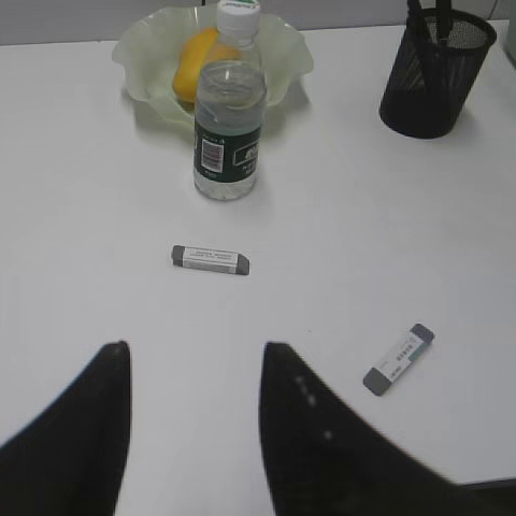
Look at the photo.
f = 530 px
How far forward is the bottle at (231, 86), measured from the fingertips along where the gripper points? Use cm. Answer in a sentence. The forward offset of the bottle at (231, 86) from the gripper's fingertips along the tool axis is 32.6 centimetres.
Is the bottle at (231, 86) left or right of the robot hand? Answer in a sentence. With respect to the fingers, the bottle at (231, 86) is located on the right.
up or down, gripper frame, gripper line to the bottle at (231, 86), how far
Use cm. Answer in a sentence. To line the gripper up with the bottle at (231, 86) in its own frame, it must move 3.8 centimetres up.
